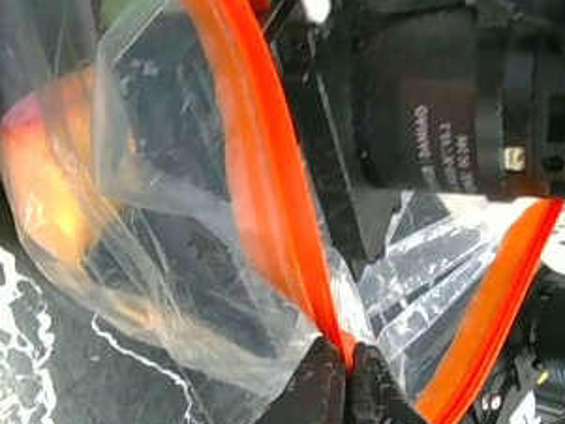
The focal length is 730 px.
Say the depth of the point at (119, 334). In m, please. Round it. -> 0.32
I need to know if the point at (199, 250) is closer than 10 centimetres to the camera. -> no
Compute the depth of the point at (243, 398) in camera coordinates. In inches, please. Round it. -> 15
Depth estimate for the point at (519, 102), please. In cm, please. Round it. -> 17
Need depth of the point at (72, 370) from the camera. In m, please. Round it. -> 0.31
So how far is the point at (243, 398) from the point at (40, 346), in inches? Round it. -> 4
